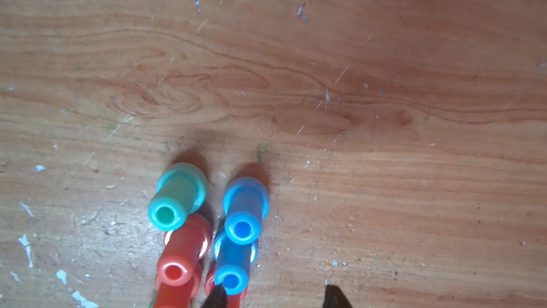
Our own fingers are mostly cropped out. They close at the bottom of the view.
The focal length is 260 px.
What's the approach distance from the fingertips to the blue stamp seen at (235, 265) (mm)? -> 27 mm
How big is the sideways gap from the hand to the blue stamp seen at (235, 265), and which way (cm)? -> Left by 2.2 cm
